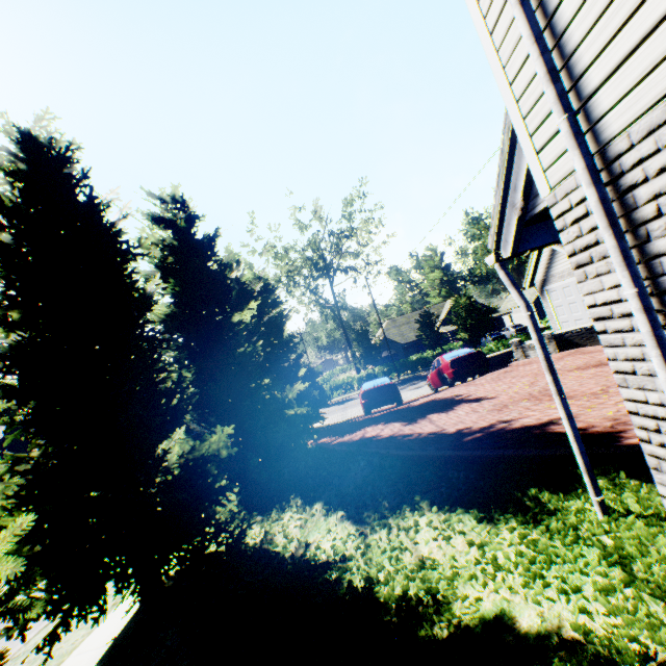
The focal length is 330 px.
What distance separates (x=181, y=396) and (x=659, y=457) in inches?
253

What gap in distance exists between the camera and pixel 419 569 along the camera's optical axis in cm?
428

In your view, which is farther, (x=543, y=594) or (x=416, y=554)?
(x=416, y=554)

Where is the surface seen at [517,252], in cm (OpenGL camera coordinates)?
(219, 95, -394)

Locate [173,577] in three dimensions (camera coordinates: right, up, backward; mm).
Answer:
(-3084, -4712, -6430)

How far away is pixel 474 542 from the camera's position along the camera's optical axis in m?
4.29

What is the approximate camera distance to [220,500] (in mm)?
5578

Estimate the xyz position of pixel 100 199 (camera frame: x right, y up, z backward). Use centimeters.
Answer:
(-452, 260, -648)

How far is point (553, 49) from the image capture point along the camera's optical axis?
94.9 inches

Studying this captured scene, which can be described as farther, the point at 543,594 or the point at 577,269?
the point at 543,594

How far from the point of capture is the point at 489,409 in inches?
346

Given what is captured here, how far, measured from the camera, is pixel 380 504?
6152 mm

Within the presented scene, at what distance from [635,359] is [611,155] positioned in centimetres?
151

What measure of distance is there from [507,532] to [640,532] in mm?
1340

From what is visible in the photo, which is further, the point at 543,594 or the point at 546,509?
the point at 546,509

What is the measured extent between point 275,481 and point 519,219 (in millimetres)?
8456

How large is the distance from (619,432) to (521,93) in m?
5.50

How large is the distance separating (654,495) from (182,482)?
6701mm

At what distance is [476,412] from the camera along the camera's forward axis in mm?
8914

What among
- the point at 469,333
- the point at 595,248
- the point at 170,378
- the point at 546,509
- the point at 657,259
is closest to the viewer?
the point at 657,259

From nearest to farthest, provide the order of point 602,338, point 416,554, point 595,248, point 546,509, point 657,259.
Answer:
point 657,259 < point 595,248 < point 602,338 < point 546,509 < point 416,554

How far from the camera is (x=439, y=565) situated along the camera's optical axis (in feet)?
14.0

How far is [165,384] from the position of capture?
6.83 m
